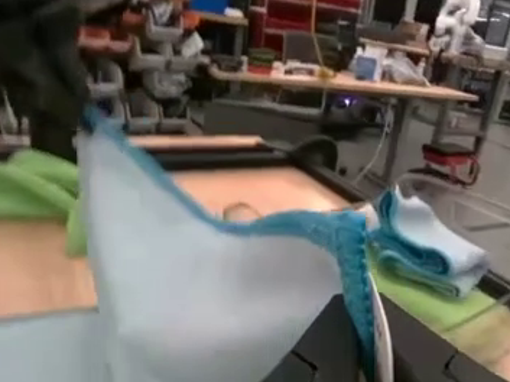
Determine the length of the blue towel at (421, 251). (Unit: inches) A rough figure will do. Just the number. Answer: 4
